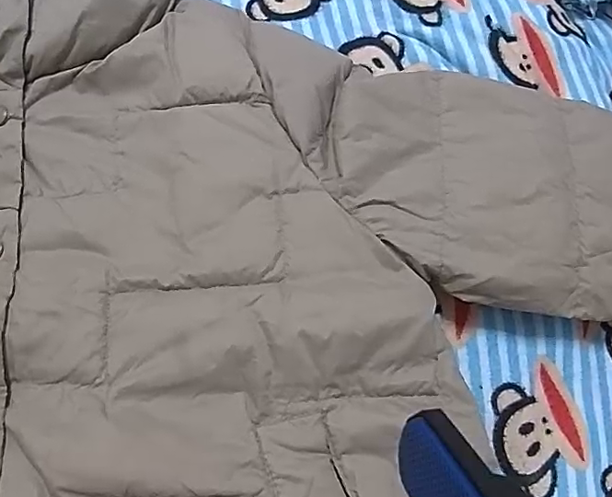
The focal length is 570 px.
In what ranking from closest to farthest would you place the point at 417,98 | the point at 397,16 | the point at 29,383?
the point at 29,383 → the point at 417,98 → the point at 397,16

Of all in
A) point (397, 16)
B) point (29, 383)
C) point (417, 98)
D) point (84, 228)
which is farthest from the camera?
point (397, 16)

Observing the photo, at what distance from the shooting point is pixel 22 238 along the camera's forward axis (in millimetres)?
306

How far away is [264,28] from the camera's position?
0.39 m

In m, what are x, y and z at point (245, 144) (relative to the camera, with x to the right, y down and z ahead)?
(-0.036, -0.064, 0.344)

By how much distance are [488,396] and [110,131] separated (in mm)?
296

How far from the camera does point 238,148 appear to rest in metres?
0.34

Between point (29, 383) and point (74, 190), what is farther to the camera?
point (74, 190)

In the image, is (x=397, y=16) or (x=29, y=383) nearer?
(x=29, y=383)

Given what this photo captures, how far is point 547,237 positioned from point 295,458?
204mm

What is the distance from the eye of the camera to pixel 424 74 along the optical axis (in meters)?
0.39

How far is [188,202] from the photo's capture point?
0.33m

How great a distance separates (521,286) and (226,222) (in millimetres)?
182

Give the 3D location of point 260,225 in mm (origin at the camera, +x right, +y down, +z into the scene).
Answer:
(-26, -13, 326)

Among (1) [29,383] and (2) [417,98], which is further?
(2) [417,98]

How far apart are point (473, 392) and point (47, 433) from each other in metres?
0.25

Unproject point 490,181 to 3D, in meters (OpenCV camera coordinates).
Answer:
(0.122, -0.042, 0.352)

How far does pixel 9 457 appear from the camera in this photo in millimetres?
245

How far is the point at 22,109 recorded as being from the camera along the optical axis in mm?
339

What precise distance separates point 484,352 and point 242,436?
0.17m

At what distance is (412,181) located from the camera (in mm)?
348

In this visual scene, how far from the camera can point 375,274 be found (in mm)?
322

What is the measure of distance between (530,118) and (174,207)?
25.6 centimetres
